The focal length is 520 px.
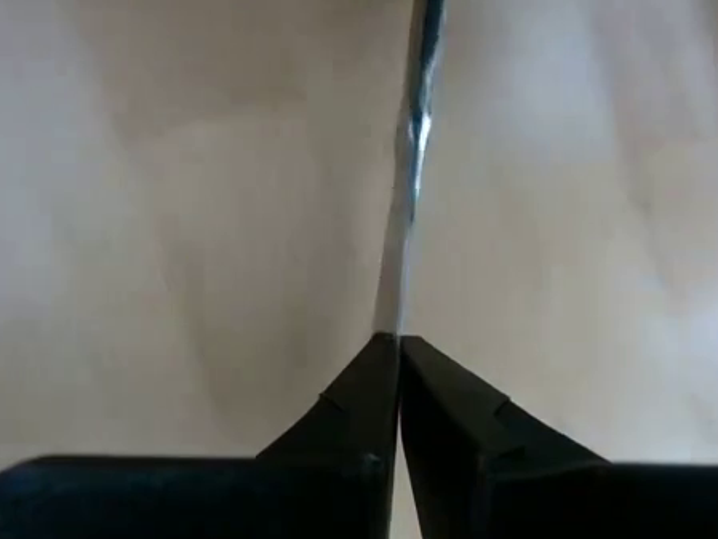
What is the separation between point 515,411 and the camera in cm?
7.4

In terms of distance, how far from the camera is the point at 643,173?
0.609ft

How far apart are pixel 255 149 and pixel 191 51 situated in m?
0.029

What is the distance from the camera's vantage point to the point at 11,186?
0.381 ft

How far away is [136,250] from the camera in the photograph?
12.5 cm

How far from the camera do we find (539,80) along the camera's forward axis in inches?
6.71

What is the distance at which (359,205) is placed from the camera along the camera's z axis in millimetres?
146

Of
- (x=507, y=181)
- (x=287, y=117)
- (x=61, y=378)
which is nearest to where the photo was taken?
(x=61, y=378)

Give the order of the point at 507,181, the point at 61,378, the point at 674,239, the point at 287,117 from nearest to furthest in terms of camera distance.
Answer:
the point at 61,378 → the point at 287,117 → the point at 507,181 → the point at 674,239

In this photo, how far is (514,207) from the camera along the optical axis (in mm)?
165

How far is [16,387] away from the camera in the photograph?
0.115 m

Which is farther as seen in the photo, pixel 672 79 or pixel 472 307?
pixel 672 79

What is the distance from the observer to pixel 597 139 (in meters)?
0.178

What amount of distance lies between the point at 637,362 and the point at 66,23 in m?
0.199

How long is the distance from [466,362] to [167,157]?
0.335 feet

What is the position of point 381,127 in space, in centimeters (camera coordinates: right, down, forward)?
(0.6, -4.1, 15.0)

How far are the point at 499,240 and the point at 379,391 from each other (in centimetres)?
9.6

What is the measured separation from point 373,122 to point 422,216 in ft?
0.101

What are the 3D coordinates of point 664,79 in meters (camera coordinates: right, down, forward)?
(0.110, -0.069, 0.191)

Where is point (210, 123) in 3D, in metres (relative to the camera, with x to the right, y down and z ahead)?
(-0.039, -0.038, 0.133)

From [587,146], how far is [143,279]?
14.6 cm

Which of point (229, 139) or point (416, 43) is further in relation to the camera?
point (416, 43)

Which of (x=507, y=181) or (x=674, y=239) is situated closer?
(x=507, y=181)
